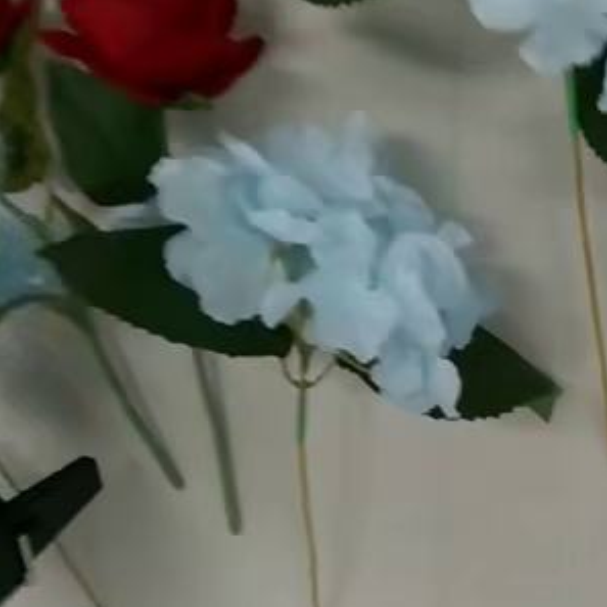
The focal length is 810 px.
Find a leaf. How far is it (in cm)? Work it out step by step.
Pixel: (105, 144)
Opposite edges: (107, 86), (107, 205)
Size in the image = 205 - 86 = 119 px
Actual size ≈ 5.0 cm
Distance = focal length × actual size / size in the image = 810 × 5.0 / 119 = 34.0 cm
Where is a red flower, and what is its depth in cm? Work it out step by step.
Pixel: (160, 21)
Opposite edges: (45, 31), (234, 12)
Size in the image = √((234 - 45)² + (31 - 12)²) = 190 px
Actual size ≈ 8.3 cm
Distance = focal length × actual size / size in the image = 810 × 8.3 / 190 = 35.4 cm
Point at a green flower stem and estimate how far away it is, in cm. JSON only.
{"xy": [207, 375], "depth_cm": 43.2}
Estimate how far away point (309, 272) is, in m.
0.312
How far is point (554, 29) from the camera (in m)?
0.247
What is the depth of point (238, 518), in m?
0.450
